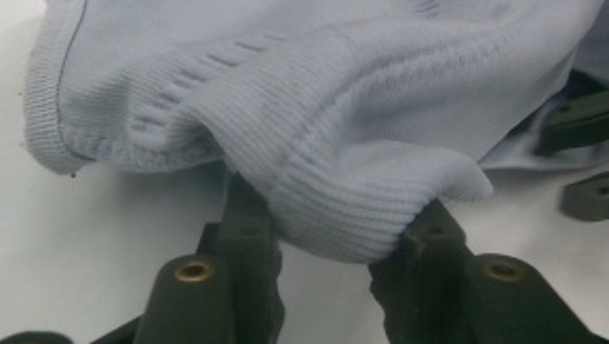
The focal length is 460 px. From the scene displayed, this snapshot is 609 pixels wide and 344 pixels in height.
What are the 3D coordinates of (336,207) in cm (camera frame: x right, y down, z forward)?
(0.6, 0.7, 8.4)

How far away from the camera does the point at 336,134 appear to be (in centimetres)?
8.9

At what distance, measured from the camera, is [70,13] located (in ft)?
0.441

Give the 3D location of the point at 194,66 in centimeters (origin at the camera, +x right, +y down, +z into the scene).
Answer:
(-2.6, -2.4, 10.5)

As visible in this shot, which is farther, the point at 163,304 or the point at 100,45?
the point at 100,45

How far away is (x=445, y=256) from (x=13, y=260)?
0.127 metres

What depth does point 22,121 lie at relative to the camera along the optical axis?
15.7 cm

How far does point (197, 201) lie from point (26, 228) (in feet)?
0.180

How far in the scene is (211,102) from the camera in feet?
0.296

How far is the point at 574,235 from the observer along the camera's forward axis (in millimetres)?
203

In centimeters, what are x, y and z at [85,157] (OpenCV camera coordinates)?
(-5.7, -0.4, 11.5)

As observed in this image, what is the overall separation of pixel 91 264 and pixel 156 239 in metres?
0.021

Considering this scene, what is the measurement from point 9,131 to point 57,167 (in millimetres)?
54

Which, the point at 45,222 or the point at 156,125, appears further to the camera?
the point at 45,222

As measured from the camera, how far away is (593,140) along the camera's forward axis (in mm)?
185

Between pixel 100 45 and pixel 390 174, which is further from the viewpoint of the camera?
pixel 100 45

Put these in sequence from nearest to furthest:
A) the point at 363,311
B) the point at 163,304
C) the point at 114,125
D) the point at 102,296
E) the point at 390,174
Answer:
the point at 163,304
the point at 390,174
the point at 114,125
the point at 102,296
the point at 363,311

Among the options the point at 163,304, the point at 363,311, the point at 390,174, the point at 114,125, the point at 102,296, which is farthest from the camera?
the point at 363,311

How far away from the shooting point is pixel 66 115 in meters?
0.110

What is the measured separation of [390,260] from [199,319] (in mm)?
38

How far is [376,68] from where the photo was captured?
96 mm

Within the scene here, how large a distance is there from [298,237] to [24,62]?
14.4 cm

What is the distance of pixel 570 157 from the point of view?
0.700 ft
